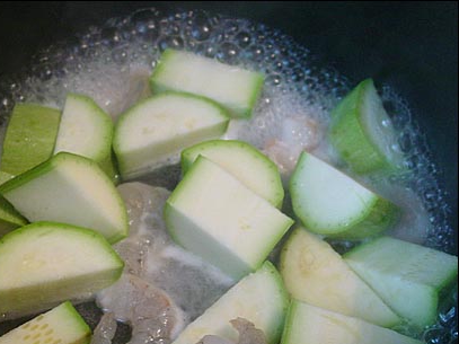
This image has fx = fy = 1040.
Prompt: From this vantage point, how far off is the raw shrimp at pixel <142, 310>?
A: 335 millimeters
B: 920 millimeters
C: 555 millimeters
D: 1523 millimeters
Response: A: 335 millimeters

